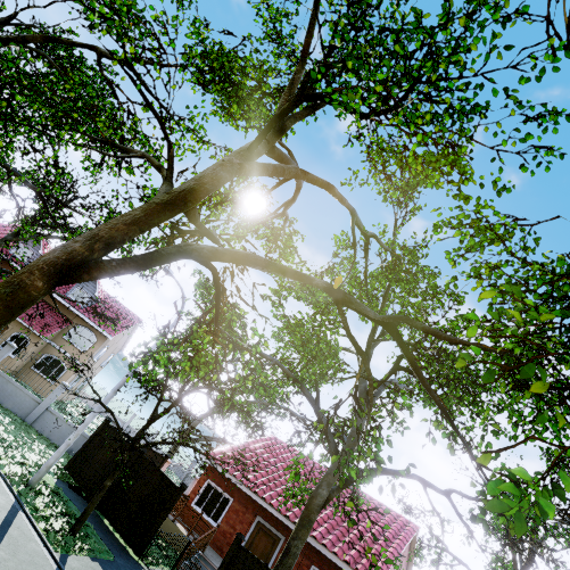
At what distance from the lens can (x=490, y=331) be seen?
6038 mm

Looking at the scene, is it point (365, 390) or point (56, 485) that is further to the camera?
point (56, 485)

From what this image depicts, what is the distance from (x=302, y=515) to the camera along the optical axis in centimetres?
1091

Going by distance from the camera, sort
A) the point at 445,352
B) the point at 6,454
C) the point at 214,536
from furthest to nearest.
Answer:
the point at 214,536
the point at 6,454
the point at 445,352

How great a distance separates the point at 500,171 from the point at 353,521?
6440 millimetres

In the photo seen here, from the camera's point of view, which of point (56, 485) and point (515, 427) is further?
point (56, 485)

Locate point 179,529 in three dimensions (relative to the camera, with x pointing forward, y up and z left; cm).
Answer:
(1798, -1111, 478)

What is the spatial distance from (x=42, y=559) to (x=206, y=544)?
329 inches

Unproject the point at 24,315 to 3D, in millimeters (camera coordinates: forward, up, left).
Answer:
(29678, -2193, 20107)

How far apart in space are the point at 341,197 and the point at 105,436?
16.4m

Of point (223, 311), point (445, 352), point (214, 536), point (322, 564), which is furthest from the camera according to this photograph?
point (214, 536)

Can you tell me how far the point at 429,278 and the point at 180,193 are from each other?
9887 millimetres

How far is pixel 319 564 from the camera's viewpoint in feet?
55.5

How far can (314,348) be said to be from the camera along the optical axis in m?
12.0

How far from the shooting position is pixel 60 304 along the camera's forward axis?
32546mm

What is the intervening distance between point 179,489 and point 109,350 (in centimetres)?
2579

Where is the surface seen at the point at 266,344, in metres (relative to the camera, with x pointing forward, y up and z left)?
(8.37, -1.29, 0.38)

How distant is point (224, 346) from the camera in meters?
8.16

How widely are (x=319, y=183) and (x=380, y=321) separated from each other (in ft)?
12.8

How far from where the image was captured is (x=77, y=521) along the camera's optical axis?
1274 centimetres

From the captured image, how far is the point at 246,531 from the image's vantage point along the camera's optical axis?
739 inches

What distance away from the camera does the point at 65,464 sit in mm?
18781

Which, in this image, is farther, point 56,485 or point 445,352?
point 56,485
